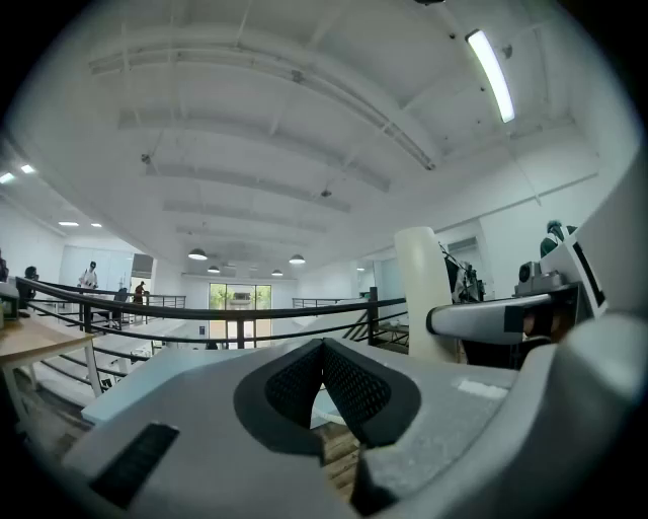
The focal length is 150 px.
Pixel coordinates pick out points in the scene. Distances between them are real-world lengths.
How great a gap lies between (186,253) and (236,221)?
3450 mm

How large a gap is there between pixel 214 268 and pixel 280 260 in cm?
304.9

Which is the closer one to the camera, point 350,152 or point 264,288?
point 350,152

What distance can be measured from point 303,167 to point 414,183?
2594 mm

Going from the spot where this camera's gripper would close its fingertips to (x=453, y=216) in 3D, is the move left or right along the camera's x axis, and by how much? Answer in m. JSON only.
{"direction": "right", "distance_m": 2.482}

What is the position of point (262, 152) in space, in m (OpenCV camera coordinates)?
(-1.232, -2.155, 2.595)

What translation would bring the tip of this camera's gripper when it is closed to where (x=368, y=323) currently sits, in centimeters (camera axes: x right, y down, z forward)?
(54.4, 75.5, 168.3)

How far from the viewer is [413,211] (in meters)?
3.115

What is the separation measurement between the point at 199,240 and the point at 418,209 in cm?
749.7

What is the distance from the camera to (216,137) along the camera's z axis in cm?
201.7

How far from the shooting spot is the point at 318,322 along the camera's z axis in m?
2.994

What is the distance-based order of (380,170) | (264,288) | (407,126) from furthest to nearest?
(264,288)
(380,170)
(407,126)

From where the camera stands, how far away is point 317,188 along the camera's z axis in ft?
12.619

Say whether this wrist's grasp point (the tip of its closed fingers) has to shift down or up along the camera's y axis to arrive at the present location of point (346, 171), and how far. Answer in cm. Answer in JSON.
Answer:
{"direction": "up", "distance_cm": 192.2}

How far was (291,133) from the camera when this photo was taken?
2.227 m

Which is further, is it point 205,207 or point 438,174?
point 205,207

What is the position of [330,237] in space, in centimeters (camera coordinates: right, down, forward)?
(25.0, -82.1, 572.2)

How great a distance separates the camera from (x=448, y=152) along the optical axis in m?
2.123

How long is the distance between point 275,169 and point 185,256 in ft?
19.681

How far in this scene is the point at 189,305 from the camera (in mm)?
5490

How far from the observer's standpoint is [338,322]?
3200 millimetres

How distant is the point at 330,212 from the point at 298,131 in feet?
9.414

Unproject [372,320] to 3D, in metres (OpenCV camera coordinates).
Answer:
(0.603, 0.771, 1.794)

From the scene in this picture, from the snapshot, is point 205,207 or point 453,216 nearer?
point 453,216

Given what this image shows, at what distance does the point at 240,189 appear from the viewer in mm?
3525

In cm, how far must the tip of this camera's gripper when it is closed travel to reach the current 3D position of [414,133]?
318.0

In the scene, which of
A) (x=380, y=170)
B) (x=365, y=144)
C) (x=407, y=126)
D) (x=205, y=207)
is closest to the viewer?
(x=407, y=126)
